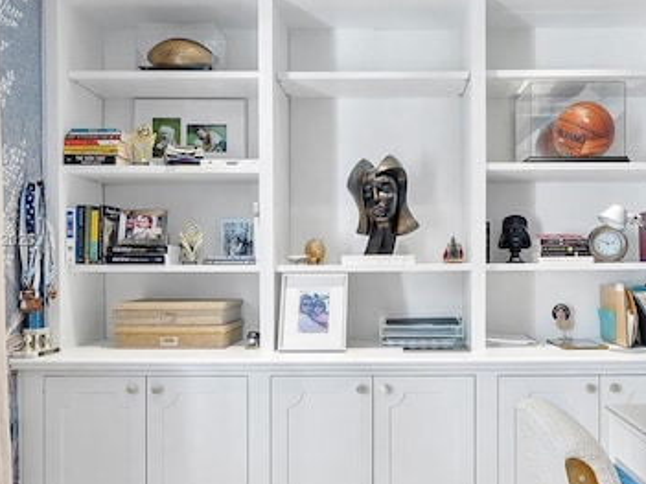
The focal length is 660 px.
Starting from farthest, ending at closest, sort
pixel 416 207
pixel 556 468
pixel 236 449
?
pixel 416 207 → pixel 236 449 → pixel 556 468

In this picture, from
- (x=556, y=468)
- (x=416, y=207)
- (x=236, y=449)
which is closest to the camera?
(x=556, y=468)

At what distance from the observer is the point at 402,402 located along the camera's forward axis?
2397 mm

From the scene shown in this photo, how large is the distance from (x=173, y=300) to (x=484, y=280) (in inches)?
50.6

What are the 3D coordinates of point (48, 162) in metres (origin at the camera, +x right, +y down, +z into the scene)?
(-1.06, -0.31, 2.70)

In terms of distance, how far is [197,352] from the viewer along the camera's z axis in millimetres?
2619

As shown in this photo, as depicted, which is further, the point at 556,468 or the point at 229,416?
the point at 229,416

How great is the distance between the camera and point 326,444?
242 centimetres

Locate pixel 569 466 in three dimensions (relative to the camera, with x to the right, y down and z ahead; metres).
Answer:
(0.41, 0.37, 1.04)

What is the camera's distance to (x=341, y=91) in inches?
110

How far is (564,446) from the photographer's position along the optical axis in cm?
105

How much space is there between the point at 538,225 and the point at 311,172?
3.38 ft

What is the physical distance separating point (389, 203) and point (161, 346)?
1.07 meters

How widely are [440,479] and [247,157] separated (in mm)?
1587

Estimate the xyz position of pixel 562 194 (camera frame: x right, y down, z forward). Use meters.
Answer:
(1.06, -0.21, 2.82)

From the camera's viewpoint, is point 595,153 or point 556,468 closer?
point 556,468

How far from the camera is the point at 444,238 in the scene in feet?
9.46

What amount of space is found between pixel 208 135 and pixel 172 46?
16.6 inches

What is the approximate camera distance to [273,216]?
8.54 feet

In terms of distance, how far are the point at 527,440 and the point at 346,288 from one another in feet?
4.55

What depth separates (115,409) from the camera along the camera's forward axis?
8.24 ft

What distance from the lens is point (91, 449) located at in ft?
8.26
